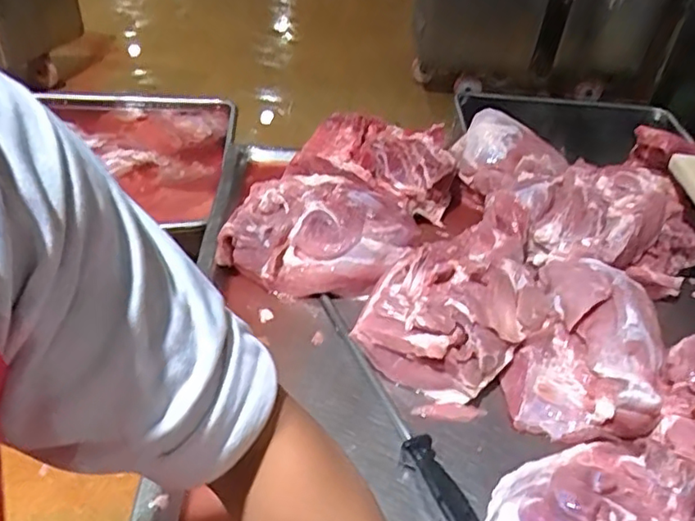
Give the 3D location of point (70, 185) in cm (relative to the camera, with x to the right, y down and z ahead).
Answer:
(-11.0, -3.0, 24.0)

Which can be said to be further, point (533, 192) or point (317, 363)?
point (533, 192)

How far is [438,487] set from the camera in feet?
1.93

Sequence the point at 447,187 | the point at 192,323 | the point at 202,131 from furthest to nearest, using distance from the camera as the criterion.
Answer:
1. the point at 202,131
2. the point at 447,187
3. the point at 192,323

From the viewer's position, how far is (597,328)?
2.325ft

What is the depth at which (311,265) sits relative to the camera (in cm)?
81.4

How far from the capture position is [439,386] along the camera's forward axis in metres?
0.70

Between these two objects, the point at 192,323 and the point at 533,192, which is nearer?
the point at 192,323

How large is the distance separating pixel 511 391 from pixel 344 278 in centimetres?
25.3

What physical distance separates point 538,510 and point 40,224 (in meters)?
0.45

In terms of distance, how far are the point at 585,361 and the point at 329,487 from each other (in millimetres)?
443

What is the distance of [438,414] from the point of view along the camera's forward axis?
0.69m

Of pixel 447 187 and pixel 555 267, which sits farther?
pixel 447 187

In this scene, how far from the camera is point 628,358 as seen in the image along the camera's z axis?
68.7 cm

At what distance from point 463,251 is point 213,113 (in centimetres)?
100.7

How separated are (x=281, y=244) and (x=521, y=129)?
1.540 ft

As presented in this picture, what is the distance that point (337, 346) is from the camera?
77.2cm

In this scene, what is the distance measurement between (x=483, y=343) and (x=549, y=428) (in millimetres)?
117

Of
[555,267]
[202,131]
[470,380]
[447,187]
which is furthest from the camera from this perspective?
[202,131]

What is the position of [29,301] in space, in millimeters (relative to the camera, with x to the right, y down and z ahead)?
(-120, 16, 228)

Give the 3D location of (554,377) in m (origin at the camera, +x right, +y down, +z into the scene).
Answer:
(0.240, 0.135, 0.700)

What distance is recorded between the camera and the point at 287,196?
863mm

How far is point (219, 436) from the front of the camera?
12.36 inches
